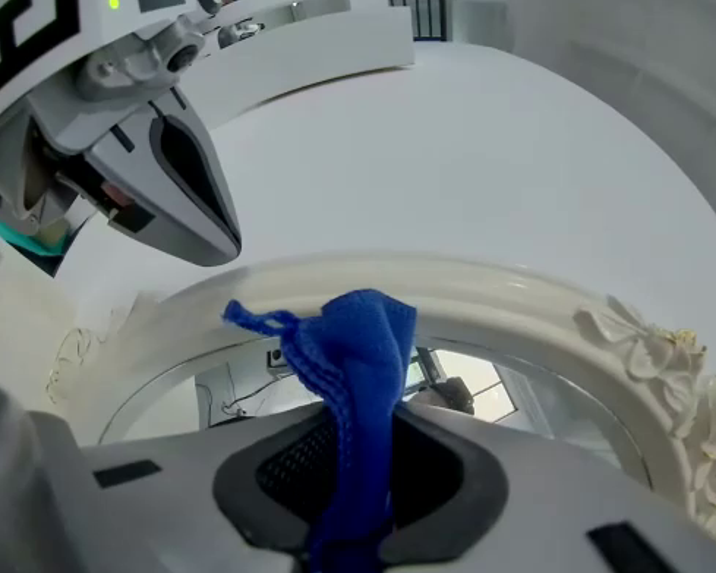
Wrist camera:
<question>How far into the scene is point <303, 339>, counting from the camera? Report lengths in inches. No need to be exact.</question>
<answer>4 inches</answer>
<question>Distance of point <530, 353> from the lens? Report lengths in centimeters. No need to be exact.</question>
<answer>10 centimeters</answer>
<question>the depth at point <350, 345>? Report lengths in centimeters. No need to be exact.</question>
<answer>9 centimeters</answer>
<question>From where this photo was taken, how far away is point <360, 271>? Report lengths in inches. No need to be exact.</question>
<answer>5 inches</answer>
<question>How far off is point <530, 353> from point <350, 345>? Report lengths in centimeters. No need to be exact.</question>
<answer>10 centimeters</answer>
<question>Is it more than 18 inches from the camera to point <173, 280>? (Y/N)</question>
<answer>N</answer>
